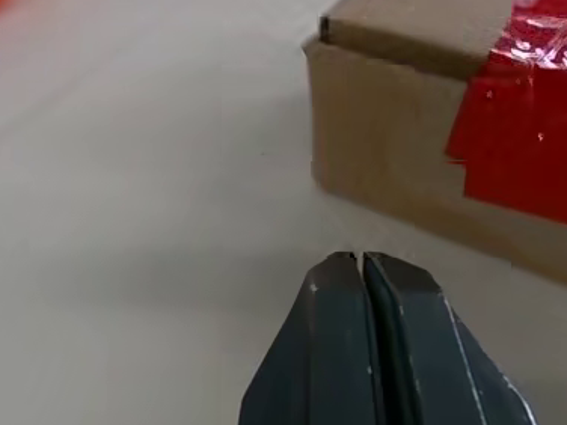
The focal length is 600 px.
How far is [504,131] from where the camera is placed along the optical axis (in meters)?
0.142

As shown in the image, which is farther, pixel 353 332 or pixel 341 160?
pixel 341 160

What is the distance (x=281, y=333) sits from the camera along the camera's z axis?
0.236 feet

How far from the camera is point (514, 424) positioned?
0.193ft

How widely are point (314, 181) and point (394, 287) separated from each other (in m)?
0.139

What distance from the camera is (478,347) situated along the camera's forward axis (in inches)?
2.60

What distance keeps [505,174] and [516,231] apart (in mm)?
28

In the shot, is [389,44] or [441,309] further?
[389,44]

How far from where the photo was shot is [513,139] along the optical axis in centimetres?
14.1

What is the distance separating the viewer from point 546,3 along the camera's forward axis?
157 millimetres

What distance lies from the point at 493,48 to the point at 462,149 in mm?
25

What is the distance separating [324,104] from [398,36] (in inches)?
1.34

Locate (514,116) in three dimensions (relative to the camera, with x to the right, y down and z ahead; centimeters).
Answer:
(5.5, -2.3, 13.8)

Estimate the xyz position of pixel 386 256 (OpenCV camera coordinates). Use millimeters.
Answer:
(16, 7, 90)

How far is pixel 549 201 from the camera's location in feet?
0.473

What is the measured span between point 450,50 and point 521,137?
0.092ft

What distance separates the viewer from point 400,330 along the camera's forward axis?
0.068 m

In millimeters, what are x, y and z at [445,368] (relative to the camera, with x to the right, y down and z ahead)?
(17, 17, 63)

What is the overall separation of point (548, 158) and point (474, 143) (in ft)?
0.059

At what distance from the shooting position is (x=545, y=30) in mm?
146

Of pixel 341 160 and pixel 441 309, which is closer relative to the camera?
pixel 441 309
